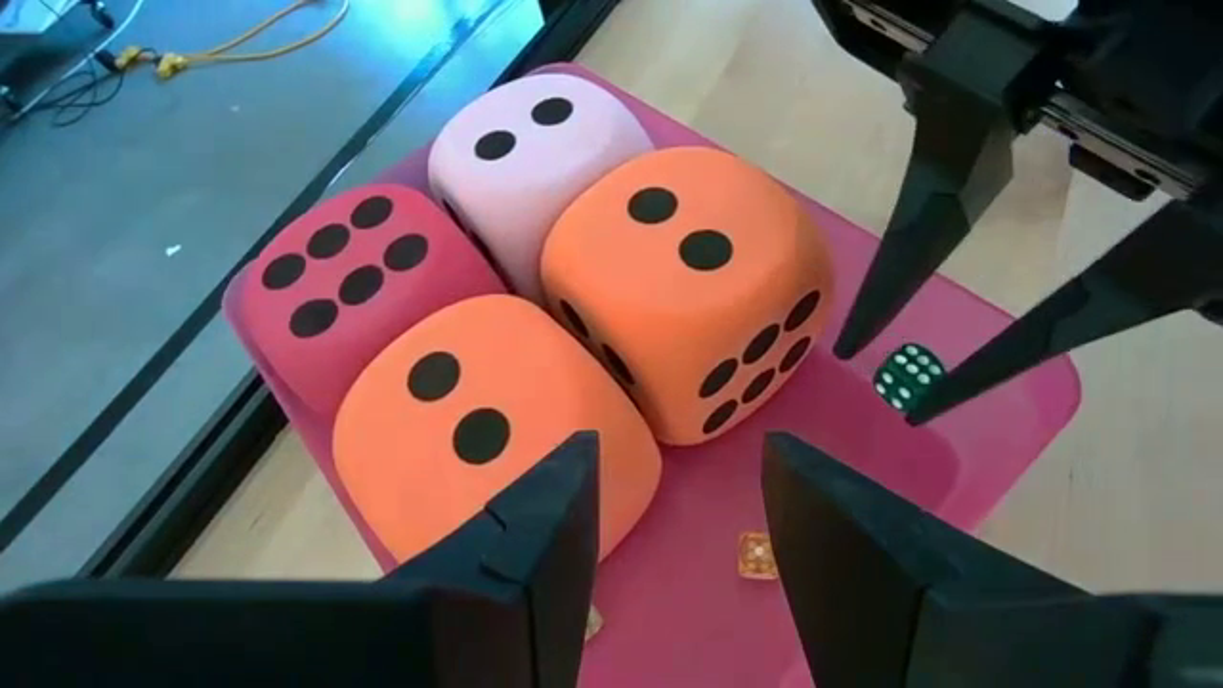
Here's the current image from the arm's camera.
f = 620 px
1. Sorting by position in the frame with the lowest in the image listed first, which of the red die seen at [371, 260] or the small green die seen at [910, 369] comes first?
the small green die
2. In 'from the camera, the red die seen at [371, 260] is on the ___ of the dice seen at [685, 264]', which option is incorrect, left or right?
right
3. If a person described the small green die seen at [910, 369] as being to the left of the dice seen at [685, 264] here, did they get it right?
no
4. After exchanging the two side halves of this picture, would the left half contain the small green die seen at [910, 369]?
yes
